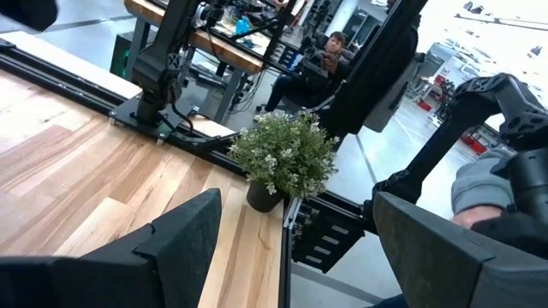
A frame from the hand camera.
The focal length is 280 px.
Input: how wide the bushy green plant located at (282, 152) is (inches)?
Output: 7.7 inches.
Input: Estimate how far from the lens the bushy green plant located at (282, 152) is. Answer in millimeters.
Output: 470 millimeters.
